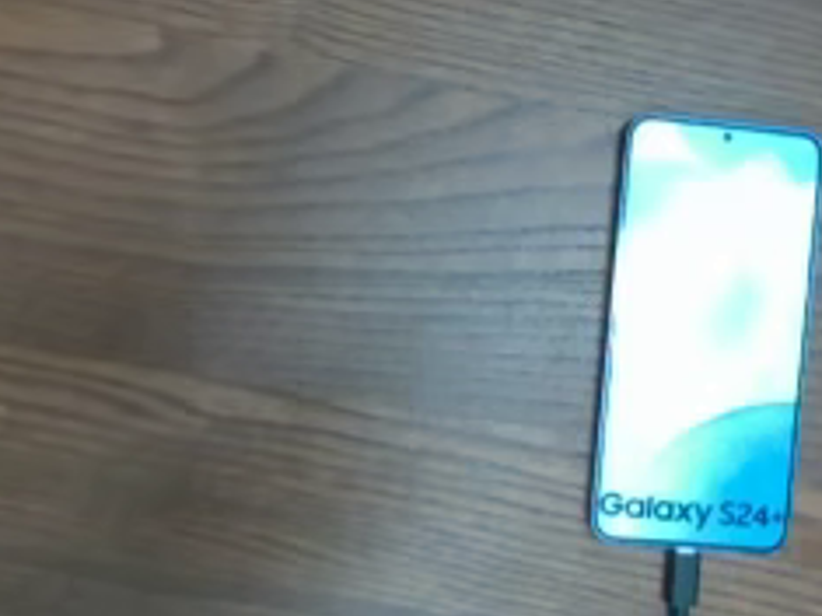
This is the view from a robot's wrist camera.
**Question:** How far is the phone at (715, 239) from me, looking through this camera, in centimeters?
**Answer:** About 42.1 cm.

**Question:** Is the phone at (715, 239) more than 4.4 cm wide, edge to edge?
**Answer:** yep

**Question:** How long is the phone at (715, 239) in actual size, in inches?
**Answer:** Around 6.2 in, longest side.

